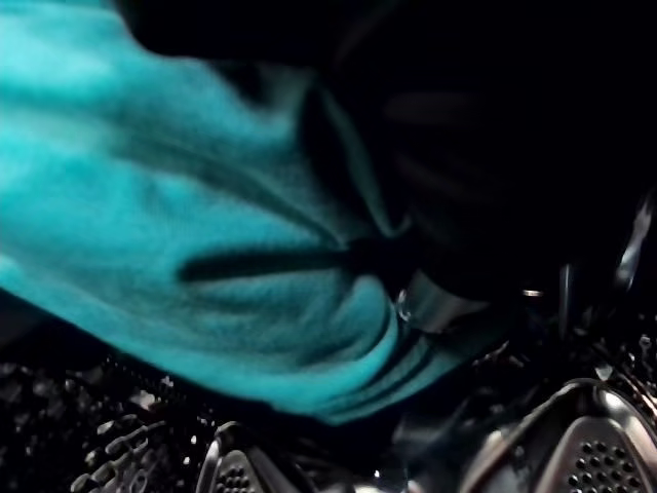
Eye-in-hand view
which nearer point <217, 216> vs point <388, 336>	point <217, 216>
which nearer point <281, 224> vs point <343, 352>	point <281, 224>
which nearer point <392, 320> vs point <27, 200>	point <27, 200>
point <261, 334> distance from viewpoint	8.1cm
